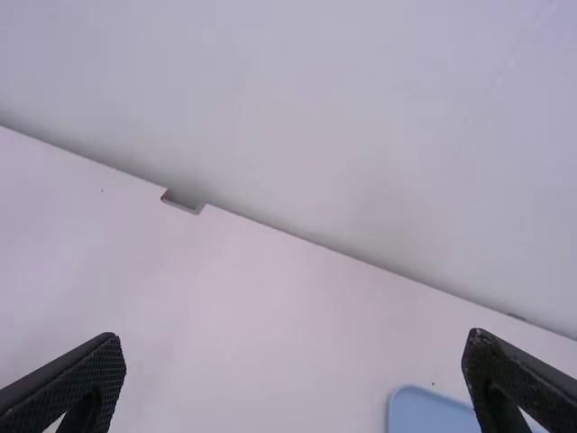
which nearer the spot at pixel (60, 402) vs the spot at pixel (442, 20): spot at pixel (60, 402)
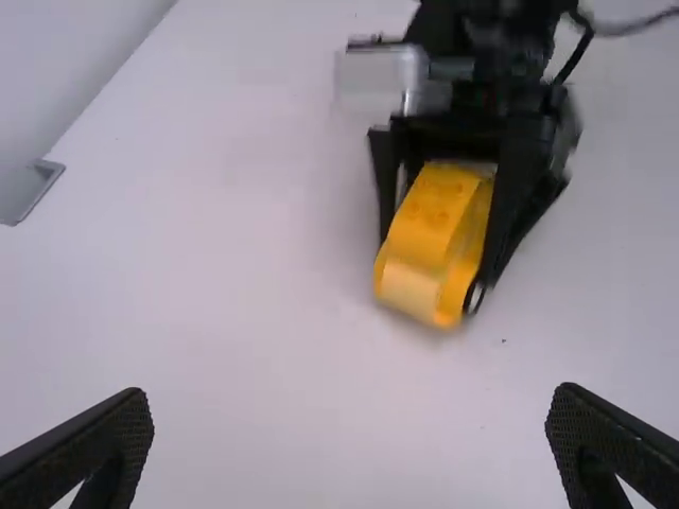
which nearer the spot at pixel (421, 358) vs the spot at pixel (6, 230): spot at pixel (421, 358)
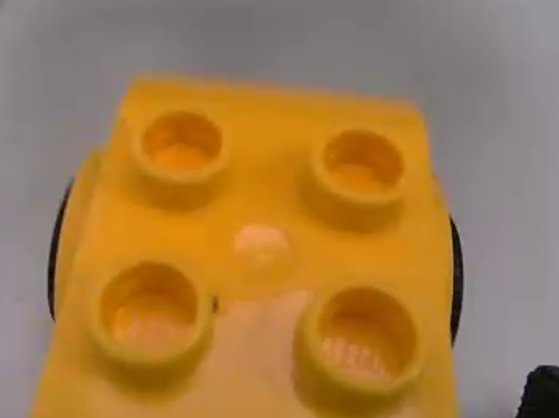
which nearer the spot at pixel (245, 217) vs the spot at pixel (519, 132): spot at pixel (245, 217)
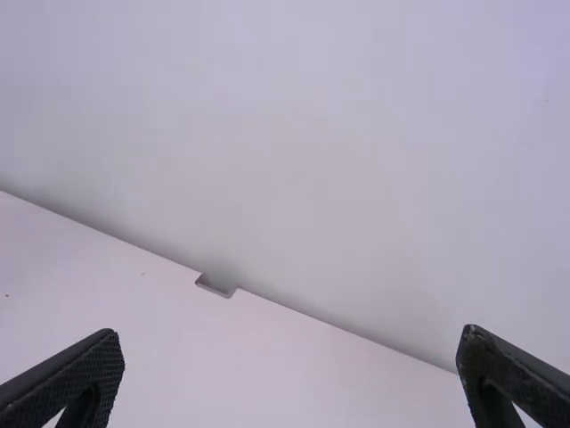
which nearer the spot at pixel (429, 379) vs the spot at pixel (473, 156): spot at pixel (473, 156)
